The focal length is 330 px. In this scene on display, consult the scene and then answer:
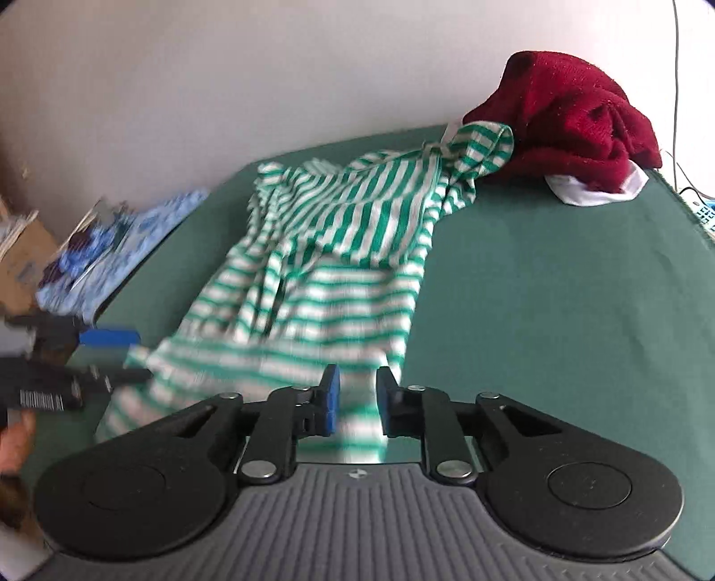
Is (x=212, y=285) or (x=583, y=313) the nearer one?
(x=583, y=313)

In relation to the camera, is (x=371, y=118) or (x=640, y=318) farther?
(x=371, y=118)

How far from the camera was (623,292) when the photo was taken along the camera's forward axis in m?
0.193

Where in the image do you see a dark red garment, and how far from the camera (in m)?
[572, 116], 0.244 m

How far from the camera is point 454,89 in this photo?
46.1 cm

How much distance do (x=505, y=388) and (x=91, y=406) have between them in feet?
1.334

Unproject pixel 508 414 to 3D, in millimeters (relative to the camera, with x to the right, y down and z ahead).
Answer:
(38, 30, 78)

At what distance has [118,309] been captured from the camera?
400 millimetres

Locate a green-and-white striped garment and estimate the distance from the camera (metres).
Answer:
(339,250), 0.280 metres

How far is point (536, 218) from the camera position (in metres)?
0.278

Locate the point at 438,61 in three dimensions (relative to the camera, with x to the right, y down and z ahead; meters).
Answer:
(0.122, -0.390, 0.430)

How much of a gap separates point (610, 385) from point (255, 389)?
22.9 cm

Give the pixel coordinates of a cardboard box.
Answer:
(23, 254)

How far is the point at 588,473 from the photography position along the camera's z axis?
0.160 ft

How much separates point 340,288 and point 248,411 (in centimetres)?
18.7

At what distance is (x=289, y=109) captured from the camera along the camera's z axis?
564 millimetres

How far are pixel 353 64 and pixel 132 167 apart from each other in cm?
69.3

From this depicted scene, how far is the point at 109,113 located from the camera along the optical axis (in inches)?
23.58

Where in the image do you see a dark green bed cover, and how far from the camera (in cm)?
[559,290], 21.5 cm

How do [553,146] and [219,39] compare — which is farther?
[219,39]

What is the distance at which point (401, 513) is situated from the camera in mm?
47
